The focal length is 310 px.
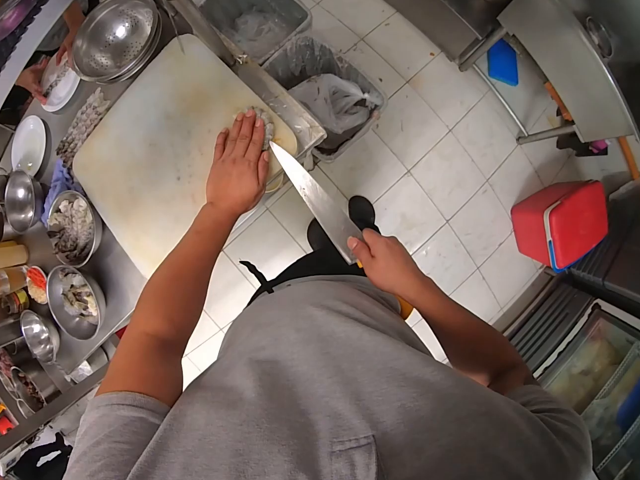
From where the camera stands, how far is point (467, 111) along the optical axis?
4.046 feet

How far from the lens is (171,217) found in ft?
1.66

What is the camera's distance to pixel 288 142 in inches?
18.90

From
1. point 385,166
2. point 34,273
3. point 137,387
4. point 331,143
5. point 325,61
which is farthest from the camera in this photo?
point 385,166

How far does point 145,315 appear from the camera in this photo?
0.29 meters

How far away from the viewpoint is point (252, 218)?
1348 mm

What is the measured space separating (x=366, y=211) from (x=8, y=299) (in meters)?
1.38

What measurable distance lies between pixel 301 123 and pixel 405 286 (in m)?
0.33

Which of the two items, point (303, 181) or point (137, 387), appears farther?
point (303, 181)

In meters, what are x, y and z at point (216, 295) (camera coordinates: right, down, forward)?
(-0.514, 0.288, 1.472)

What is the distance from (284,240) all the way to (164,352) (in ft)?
3.58

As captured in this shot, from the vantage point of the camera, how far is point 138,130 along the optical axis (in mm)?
479

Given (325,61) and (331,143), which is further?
(331,143)

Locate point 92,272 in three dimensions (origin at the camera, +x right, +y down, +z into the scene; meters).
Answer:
(-0.542, 0.087, 0.590)

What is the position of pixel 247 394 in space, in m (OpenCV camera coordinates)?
(-0.060, 0.142, 0.249)

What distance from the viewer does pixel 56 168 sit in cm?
53.0

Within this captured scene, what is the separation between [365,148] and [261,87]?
0.87 meters

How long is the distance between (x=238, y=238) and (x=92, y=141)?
89.5cm

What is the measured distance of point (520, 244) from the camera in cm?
137.2

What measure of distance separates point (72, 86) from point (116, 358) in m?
0.68

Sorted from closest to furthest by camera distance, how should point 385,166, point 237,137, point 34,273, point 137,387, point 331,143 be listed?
point 137,387 < point 237,137 < point 34,273 < point 331,143 < point 385,166

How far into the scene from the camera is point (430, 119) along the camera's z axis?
49.76 inches

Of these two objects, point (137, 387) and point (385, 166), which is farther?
point (385, 166)
